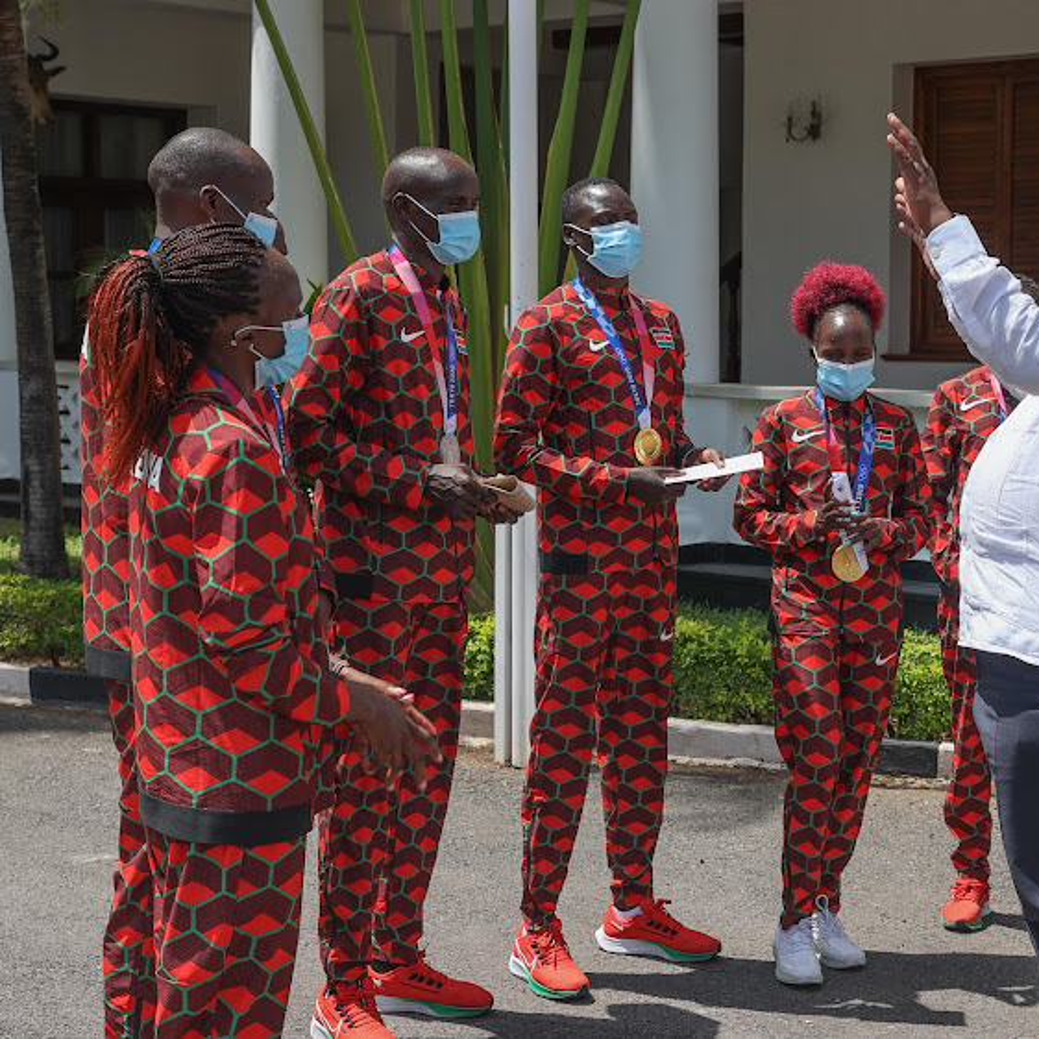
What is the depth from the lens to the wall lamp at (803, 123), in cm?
1379.7
